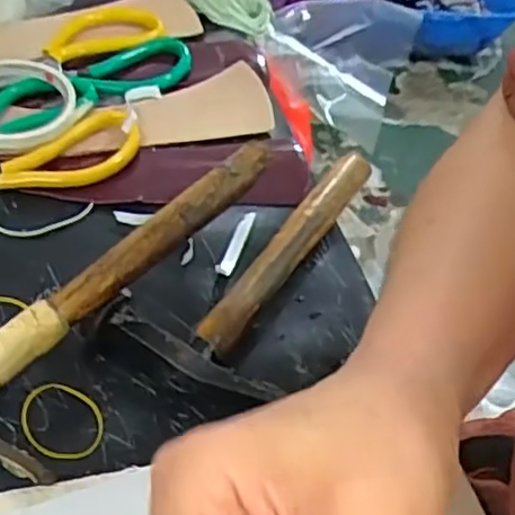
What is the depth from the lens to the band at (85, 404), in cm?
37.6
